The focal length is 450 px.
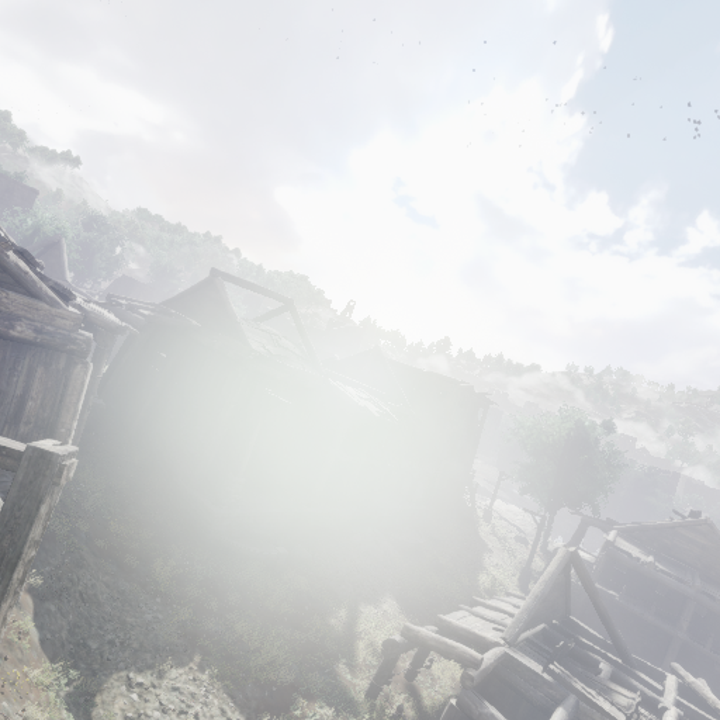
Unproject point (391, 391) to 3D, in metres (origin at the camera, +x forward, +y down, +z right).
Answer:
(31.39, 2.22, 2.28)

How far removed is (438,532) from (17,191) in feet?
176

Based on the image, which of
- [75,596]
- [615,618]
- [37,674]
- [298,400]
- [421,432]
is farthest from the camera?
[421,432]

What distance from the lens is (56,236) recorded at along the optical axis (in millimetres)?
35489

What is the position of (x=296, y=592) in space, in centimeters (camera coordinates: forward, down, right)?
(1713, 863, -232)

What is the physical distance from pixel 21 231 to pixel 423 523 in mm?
45510

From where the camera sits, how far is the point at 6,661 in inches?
341

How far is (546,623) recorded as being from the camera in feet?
60.1

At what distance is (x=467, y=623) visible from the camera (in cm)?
1617

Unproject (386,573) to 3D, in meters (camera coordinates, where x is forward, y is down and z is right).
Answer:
(22.06, 10.28, 1.31)

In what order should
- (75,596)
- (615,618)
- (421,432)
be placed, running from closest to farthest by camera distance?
(75,596) → (615,618) → (421,432)

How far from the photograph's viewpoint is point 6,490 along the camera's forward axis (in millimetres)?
9315

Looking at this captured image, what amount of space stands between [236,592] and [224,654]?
2702 mm

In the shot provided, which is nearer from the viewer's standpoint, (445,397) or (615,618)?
(615,618)

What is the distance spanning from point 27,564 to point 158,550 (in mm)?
12709

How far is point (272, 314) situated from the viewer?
2630 centimetres

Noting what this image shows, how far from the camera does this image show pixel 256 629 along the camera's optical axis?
1384cm

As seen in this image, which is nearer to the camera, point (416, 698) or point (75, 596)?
point (75, 596)

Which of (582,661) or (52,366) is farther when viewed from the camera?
(582,661)

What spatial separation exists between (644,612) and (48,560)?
94.5ft

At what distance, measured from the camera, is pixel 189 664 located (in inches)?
475

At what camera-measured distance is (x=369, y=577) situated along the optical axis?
20.9 meters

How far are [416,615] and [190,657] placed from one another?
11.0 m
